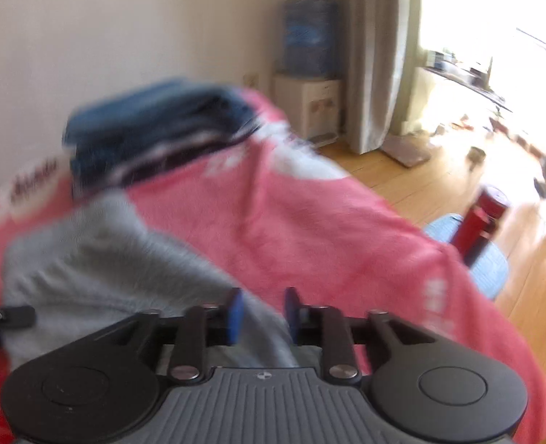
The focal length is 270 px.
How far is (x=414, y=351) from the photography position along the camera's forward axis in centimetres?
5.9

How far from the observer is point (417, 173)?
1202mm

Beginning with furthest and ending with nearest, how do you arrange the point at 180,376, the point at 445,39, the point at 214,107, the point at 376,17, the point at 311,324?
the point at 445,39 > the point at 376,17 > the point at 214,107 > the point at 311,324 > the point at 180,376

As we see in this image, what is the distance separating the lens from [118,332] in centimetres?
6.8

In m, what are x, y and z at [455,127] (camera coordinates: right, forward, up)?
(1.410, 1.654, 0.739)

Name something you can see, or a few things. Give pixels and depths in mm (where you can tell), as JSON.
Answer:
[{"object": "water dispenser", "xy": [306, 90]}, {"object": "red bottle", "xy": [483, 219], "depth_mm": 365}, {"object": "wooden floor", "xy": [448, 169], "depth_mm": 1244}]

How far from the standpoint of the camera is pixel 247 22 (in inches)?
38.54

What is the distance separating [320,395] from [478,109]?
2591 mm

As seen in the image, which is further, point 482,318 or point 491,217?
point 491,217

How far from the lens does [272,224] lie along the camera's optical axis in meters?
0.24

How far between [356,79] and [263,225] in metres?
1.09

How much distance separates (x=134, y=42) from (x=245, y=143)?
0.94 meters

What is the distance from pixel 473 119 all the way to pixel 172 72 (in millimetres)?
2276

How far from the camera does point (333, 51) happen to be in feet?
3.39

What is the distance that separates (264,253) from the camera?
0.22 metres

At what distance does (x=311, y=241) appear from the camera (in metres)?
0.23

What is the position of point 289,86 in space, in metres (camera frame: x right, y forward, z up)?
(0.081, 1.146, 0.625)

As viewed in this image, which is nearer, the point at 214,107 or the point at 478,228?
the point at 214,107
